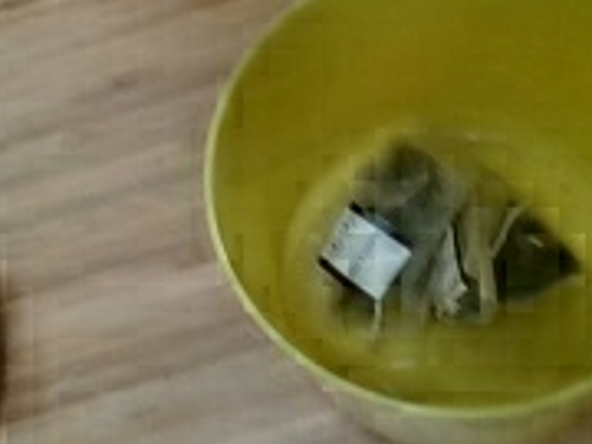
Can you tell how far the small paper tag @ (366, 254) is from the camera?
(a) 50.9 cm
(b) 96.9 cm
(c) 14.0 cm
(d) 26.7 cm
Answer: d
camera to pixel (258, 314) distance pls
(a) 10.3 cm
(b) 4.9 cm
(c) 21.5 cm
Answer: c
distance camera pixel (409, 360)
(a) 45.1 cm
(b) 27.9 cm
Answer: b
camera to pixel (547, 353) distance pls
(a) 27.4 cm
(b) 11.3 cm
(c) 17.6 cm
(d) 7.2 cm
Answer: a
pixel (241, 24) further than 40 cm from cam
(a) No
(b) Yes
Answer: a
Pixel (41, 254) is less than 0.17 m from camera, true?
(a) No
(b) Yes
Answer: a
